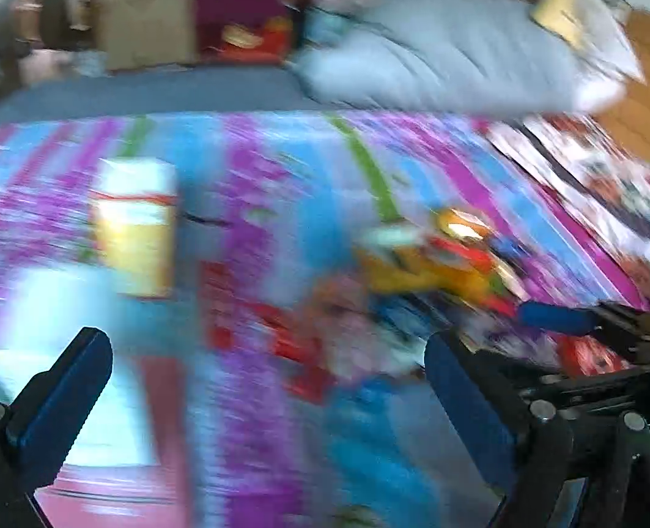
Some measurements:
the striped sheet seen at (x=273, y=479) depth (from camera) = 26.3cm
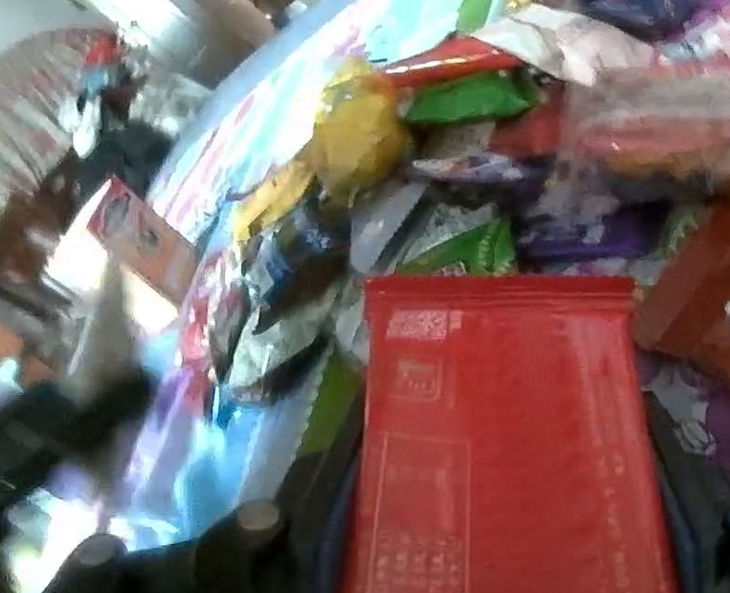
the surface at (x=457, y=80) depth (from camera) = 26.8cm
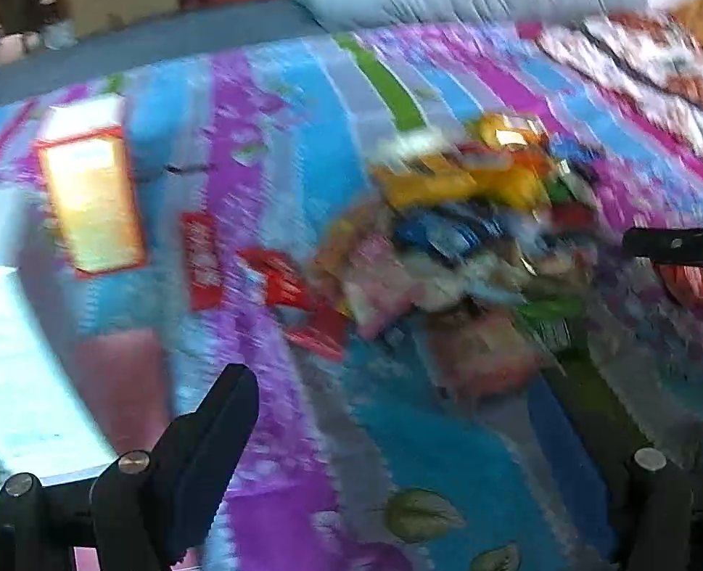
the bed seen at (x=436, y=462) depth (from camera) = 25.4cm
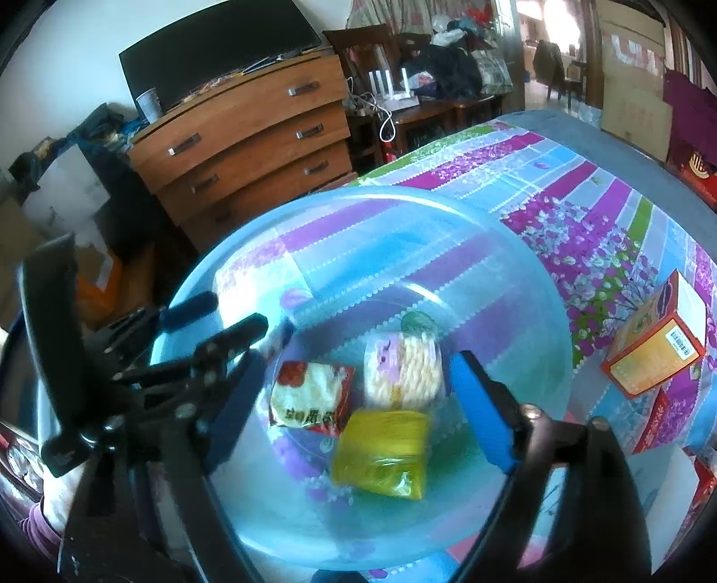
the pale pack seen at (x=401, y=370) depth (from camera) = 25.4cm
